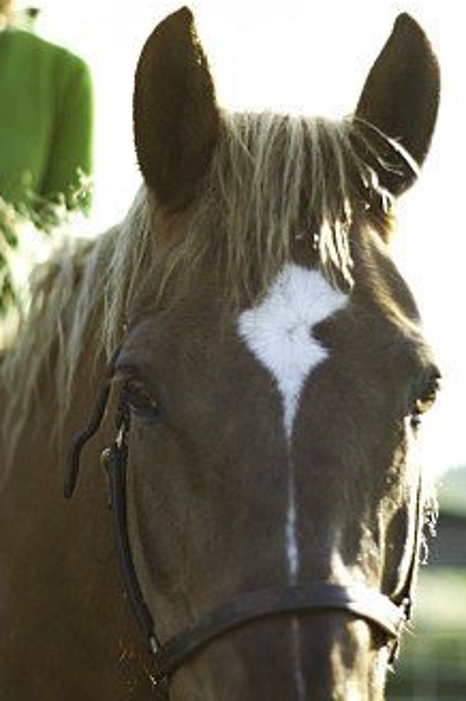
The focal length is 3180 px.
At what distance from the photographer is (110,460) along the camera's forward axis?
167 inches

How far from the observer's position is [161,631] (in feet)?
13.2

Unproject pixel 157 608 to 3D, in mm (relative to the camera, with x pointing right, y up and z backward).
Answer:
(-97, -328, -4055)

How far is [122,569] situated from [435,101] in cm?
91

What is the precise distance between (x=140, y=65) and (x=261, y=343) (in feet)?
2.01

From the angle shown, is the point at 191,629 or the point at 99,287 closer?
the point at 191,629

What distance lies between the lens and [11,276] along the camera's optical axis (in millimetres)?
6061

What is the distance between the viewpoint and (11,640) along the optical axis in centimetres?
495

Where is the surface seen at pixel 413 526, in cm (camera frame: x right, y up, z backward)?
(23, -23, -411)

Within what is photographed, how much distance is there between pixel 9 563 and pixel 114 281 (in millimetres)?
584

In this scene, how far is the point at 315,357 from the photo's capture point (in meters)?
3.89

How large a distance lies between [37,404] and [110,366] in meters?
0.91

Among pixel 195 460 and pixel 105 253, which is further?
pixel 105 253

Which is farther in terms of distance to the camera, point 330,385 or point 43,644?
point 43,644

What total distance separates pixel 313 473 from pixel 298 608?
0.69 feet

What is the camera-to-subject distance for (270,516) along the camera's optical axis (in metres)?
3.71

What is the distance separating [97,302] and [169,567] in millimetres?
1029

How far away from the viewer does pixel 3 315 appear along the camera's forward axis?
6.07 metres

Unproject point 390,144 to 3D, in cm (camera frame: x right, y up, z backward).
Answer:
(23, 30, -460)

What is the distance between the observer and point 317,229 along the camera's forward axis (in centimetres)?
423

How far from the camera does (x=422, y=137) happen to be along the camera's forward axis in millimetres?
4678
